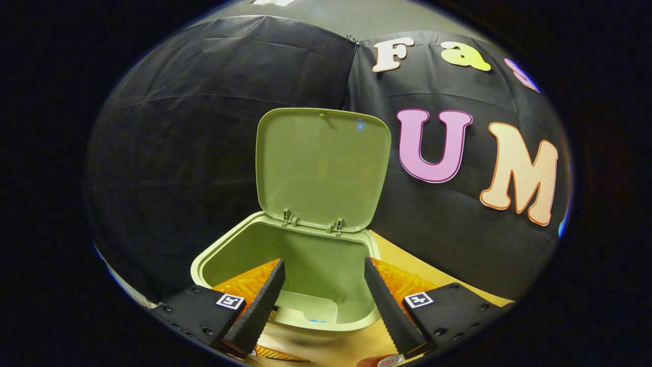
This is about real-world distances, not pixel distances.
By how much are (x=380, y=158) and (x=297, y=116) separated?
0.130m

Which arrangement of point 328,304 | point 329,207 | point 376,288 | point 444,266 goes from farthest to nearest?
point 444,266
point 328,304
point 329,207
point 376,288

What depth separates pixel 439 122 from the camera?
1.438ft

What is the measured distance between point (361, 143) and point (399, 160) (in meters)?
0.514

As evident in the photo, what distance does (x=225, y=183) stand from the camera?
59.2 cm

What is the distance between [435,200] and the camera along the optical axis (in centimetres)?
50.3

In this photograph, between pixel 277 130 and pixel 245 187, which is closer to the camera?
pixel 277 130

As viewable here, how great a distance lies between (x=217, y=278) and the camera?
14.5 cm

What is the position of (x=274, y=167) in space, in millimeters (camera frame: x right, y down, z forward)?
(-80, -36, 236)

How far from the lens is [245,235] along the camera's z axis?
9.02 inches

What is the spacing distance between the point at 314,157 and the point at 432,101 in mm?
589

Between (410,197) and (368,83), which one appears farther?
(368,83)

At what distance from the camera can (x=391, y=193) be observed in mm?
692

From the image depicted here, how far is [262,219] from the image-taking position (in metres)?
0.270

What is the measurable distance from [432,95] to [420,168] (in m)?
0.357

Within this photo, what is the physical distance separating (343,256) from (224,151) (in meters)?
0.610

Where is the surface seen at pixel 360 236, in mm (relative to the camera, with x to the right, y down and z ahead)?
(58, 93, 258)

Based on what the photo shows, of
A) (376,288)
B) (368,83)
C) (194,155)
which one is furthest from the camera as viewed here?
(368,83)

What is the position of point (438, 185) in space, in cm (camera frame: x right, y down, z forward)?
(40.9, -1.2, 48.5)

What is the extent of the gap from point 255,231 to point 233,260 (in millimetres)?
80

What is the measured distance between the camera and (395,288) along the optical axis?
8.3 cm

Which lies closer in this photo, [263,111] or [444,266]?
[444,266]

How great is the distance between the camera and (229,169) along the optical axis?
22.77 inches
